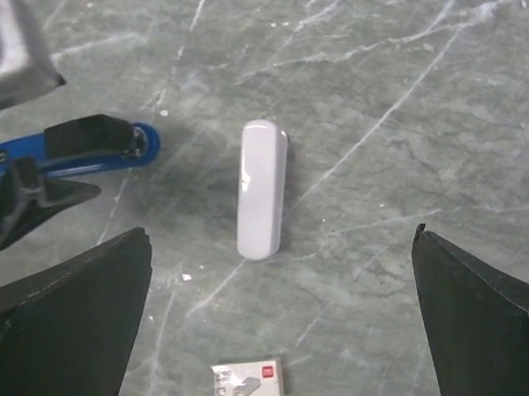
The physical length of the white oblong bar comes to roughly 10.3 centimetres.
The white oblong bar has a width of 3.3 centimetres.
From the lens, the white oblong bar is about 33.4 centimetres away.
